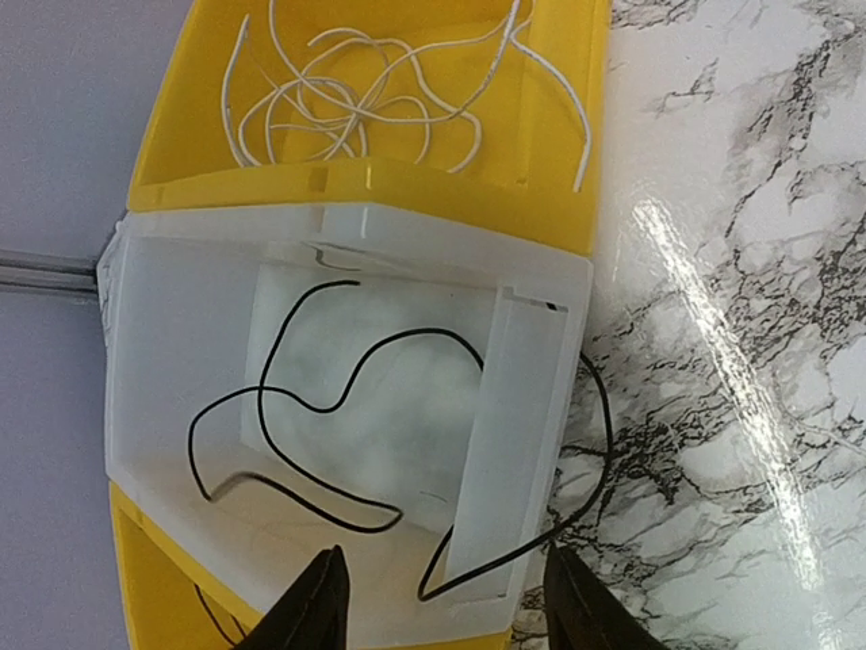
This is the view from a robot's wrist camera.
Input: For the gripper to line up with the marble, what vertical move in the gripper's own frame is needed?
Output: up by 3.1cm
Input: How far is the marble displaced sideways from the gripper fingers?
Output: right by 9.1cm
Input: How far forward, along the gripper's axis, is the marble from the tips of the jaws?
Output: 5.4cm
